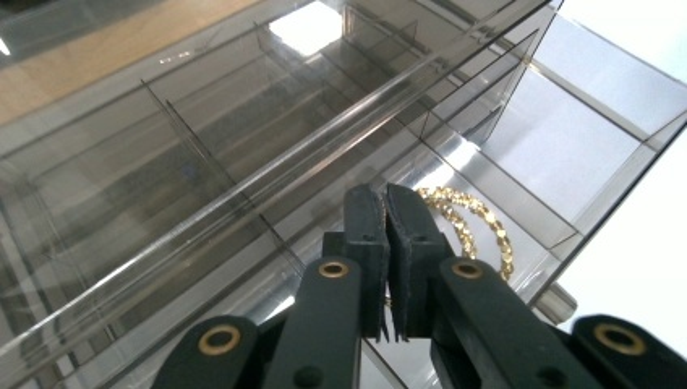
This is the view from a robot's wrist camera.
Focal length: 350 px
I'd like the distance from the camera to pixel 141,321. Roughly 9.7 centimeters.
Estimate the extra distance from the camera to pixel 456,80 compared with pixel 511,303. Roughly 6.7 centimeters.
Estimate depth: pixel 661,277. Roughly 18.9 centimeters.
